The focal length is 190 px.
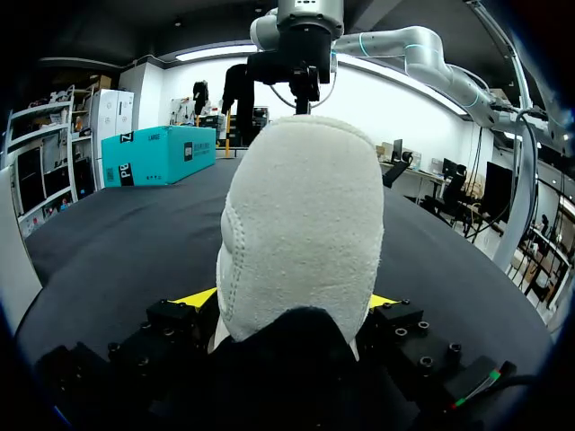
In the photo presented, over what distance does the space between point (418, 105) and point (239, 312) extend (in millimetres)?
4476

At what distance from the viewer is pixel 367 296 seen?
6.5cm

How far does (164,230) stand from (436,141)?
477.1 cm

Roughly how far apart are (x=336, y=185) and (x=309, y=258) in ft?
0.084

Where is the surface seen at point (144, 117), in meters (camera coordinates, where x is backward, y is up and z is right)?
(-2.302, 1.843, -2.528)

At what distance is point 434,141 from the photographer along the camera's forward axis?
2948 mm

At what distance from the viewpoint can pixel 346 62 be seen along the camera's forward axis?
2284 millimetres

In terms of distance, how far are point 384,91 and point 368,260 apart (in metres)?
3.980

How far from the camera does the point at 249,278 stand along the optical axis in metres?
0.064

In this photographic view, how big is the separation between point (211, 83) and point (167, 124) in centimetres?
115.0

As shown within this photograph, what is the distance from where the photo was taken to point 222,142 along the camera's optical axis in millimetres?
2613

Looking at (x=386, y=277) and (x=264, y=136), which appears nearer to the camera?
(x=264, y=136)

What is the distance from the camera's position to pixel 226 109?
1.833 m

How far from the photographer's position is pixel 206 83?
2008mm

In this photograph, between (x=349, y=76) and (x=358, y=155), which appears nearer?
(x=358, y=155)

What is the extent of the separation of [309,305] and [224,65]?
3.875 meters

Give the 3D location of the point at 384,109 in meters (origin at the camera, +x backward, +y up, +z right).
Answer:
(-2.766, 2.066, 1.840)

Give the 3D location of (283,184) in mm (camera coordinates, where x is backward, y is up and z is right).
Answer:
(-62, 12, -1)

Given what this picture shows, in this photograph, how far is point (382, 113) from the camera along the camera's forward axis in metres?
2.796

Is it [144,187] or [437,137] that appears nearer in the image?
[144,187]

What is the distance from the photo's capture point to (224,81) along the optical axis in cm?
257.4

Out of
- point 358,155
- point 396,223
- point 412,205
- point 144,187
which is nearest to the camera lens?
point 358,155

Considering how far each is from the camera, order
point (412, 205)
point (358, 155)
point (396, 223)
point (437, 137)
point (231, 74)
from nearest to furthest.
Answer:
point (358, 155) < point (396, 223) < point (412, 205) < point (231, 74) < point (437, 137)
